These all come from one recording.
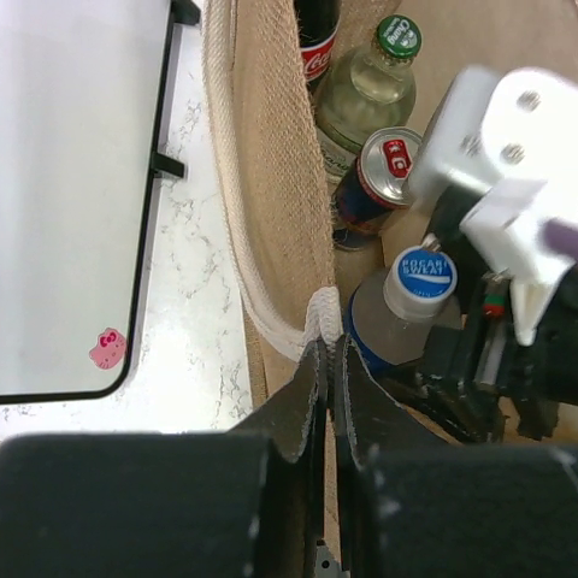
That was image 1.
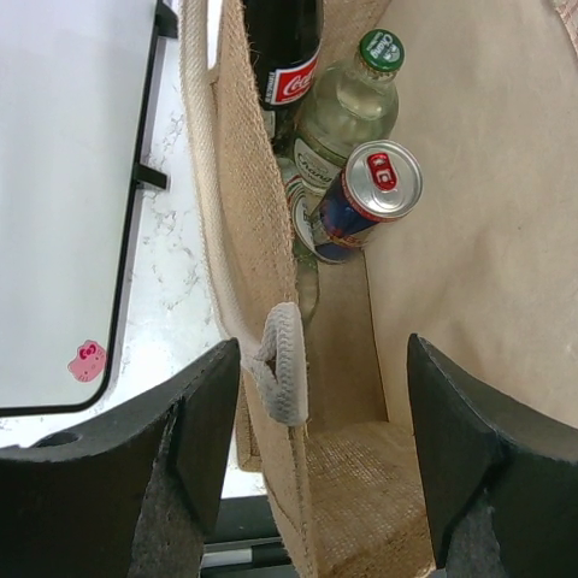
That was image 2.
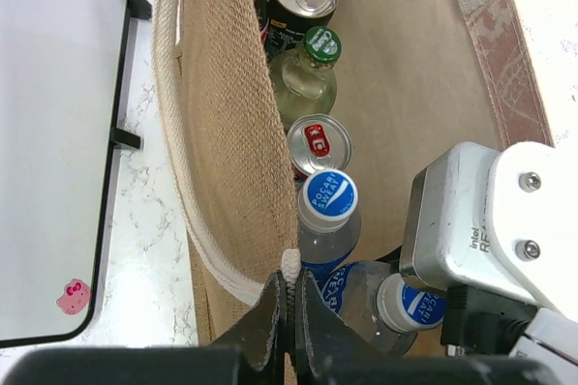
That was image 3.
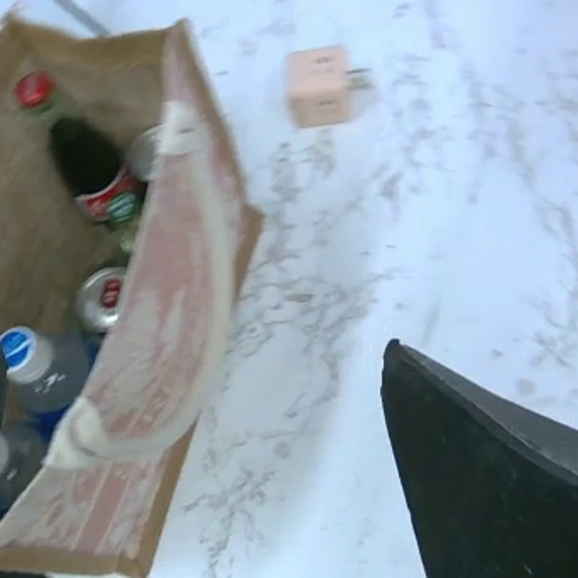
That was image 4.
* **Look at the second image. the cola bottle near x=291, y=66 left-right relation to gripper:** left
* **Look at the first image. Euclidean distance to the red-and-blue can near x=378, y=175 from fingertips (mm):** 167
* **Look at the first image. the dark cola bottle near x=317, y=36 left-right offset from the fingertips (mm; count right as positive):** -10
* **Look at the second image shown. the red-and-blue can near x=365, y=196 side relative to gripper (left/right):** right
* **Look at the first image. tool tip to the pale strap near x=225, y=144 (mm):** 89
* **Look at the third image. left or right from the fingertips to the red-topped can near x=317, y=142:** right
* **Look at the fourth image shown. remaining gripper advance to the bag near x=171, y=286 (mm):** 166
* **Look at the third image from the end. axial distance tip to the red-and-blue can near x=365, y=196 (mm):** 146
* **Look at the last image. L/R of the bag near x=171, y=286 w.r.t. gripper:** left
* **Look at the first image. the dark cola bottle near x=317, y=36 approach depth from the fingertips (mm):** 211
